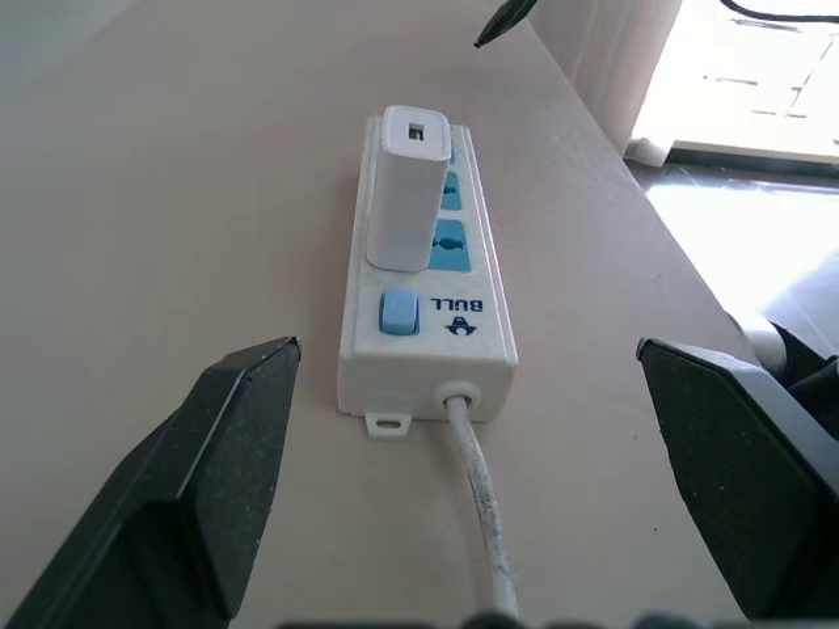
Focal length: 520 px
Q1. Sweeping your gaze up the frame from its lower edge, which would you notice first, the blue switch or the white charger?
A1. the blue switch

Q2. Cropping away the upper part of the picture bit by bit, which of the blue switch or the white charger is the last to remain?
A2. the blue switch

